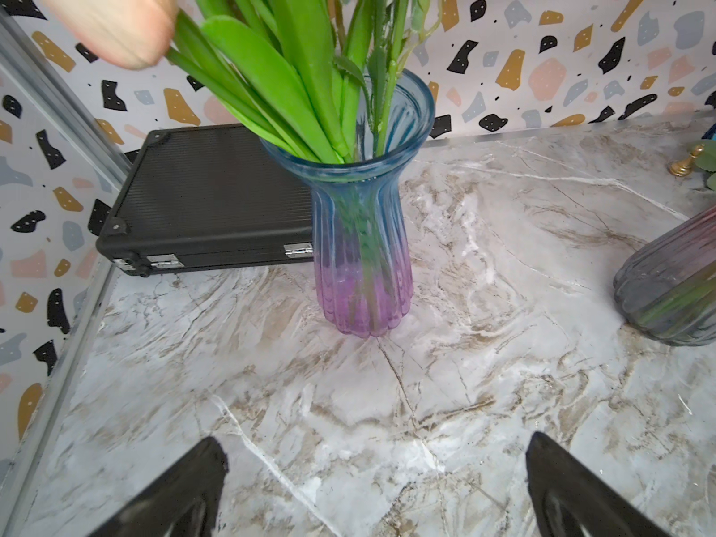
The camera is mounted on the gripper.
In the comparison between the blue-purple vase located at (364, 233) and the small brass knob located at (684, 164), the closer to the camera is the blue-purple vase.
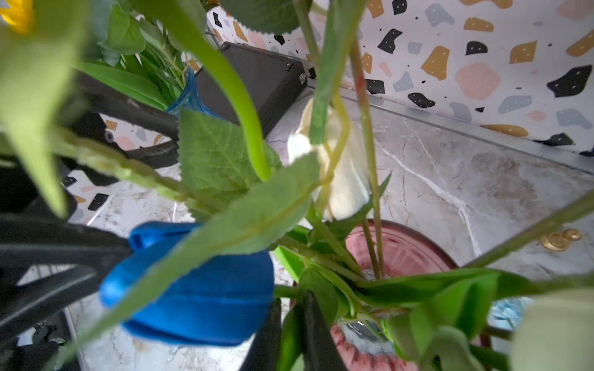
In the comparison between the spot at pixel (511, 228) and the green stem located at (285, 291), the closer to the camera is the green stem located at (285, 291).
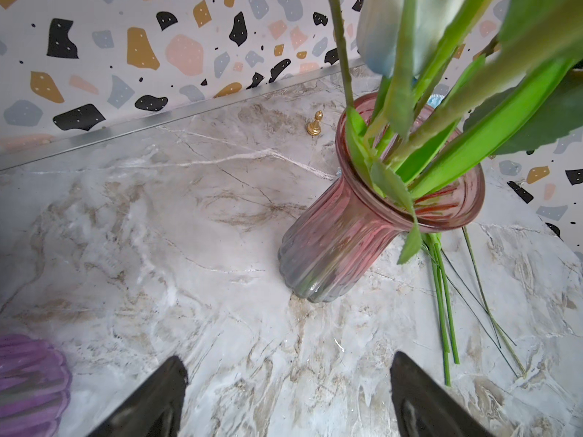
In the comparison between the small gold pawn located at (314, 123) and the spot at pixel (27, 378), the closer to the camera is the spot at pixel (27, 378).
